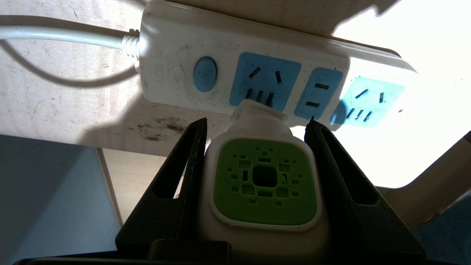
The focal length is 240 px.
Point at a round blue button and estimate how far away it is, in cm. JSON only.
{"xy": [205, 74], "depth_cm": 13.9}
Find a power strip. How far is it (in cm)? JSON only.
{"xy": [220, 62], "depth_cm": 13.7}
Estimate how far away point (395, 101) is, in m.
0.161
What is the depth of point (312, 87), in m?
0.148
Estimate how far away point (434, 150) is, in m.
0.211
